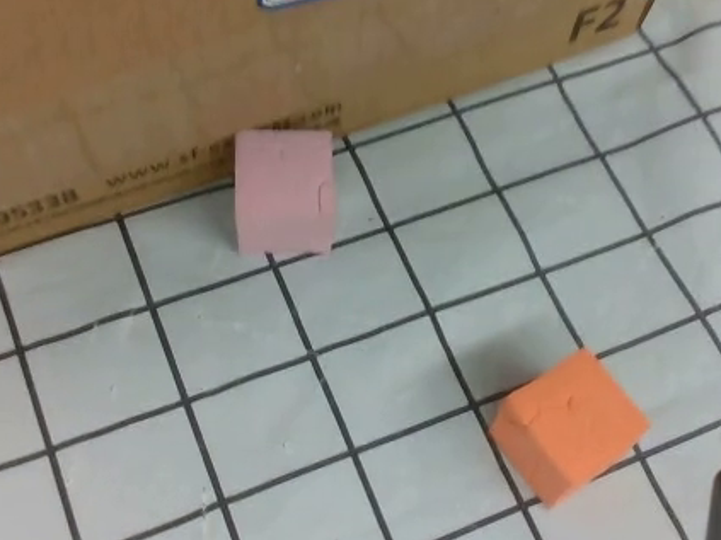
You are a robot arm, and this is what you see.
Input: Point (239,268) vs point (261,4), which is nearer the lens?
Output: Point (261,4).
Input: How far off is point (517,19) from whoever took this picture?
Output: About 388 millimetres.
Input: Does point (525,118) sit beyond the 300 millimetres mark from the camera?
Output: Yes.
